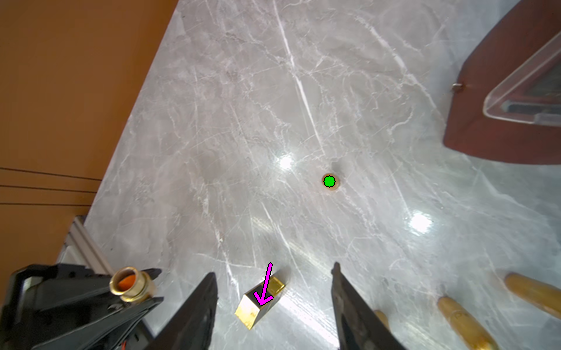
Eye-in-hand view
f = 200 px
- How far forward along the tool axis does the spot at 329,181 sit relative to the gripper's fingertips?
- approximately 13.7 cm
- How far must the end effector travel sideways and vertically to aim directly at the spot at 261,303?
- left by 1.5 cm; down by 12.4 cm
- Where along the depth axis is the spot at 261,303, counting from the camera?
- approximately 21.0 cm
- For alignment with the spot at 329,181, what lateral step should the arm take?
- right by 6.3 cm
